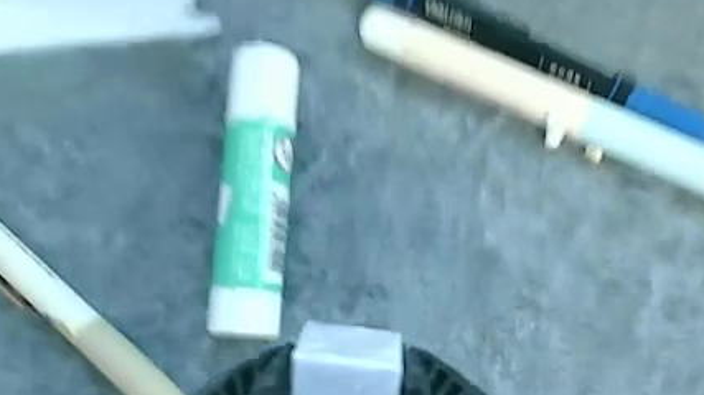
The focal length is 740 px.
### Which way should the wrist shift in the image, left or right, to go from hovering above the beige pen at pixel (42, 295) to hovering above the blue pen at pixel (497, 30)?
right

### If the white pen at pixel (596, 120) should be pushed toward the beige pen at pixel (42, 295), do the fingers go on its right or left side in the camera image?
right

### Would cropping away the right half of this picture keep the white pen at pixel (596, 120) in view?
no

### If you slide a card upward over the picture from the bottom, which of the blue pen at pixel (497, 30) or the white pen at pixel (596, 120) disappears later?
the blue pen

